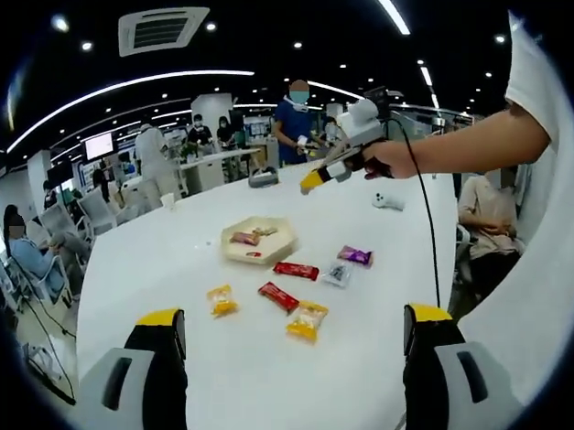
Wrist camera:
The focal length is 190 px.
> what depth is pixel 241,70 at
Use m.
Roughly 3.46 m
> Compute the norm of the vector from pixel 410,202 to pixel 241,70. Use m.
Roughly 4.54 m
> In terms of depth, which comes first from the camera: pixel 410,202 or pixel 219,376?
Pixel 219,376
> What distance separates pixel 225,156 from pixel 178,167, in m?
Roughly 0.80 m
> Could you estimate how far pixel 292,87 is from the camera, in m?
Roughly 1.52 m
